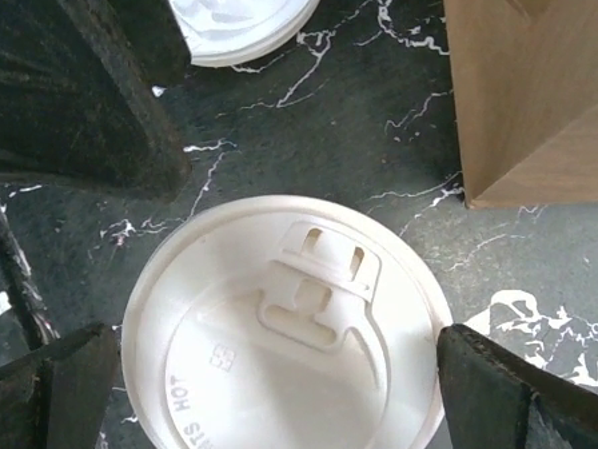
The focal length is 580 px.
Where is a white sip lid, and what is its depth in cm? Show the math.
Pixel: (287, 314)
Edges: (123, 337), (436, 364)
Apparent size = √((436 - 123)² + (364 - 337)²) = 314 px
True size ≈ 8.2 cm
Depth = focal length · true size / apparent size = 580 · 8.2 / 314 = 15.1 cm
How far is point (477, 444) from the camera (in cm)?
11.8
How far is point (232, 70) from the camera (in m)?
0.267
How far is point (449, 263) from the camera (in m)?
0.264
